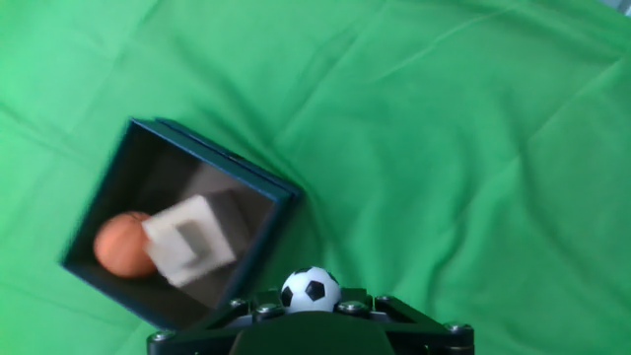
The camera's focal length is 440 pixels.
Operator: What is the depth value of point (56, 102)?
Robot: 0.458 metres.
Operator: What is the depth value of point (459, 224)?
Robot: 0.405 metres.
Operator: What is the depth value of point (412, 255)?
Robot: 0.412 metres.
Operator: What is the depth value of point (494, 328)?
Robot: 0.405 metres.
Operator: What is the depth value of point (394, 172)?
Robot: 0.412 metres.
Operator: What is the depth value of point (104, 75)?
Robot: 0.449 metres.
